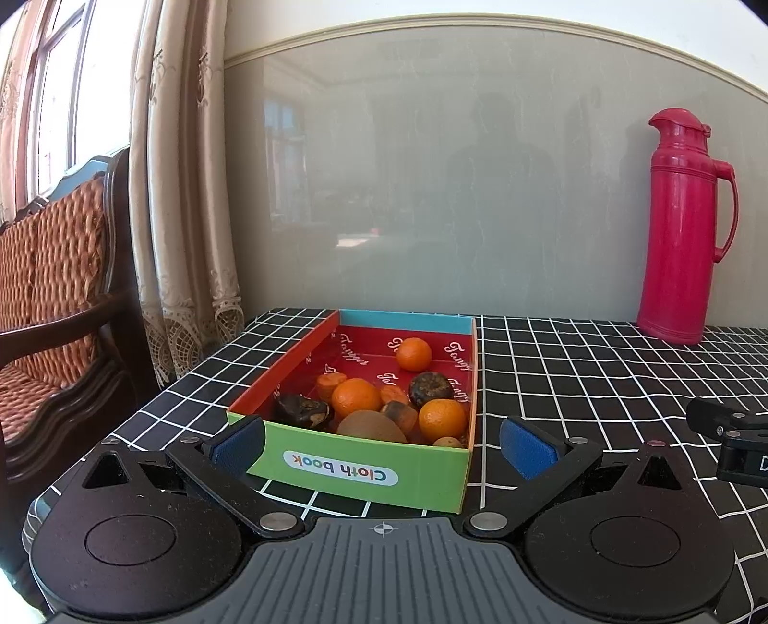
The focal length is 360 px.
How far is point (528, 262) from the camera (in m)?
0.56
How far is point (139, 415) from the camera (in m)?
0.30
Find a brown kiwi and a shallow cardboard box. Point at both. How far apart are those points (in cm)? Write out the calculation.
Brown kiwi: pixel (370, 426), depth ≈ 23.2 cm
Shallow cardboard box: pixel (364, 472), depth ≈ 20.4 cm
Difference in the image plane ≈ 2.2 cm
Depth difference = 23.2 - 20.4 = 2.8 cm
Total distance = √(difference in the image plane² + depth difference²) = √(2.2² + 2.8²) = 3.6 cm
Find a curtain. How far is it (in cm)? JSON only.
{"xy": [187, 191], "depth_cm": 53.7}
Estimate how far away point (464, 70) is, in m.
0.47
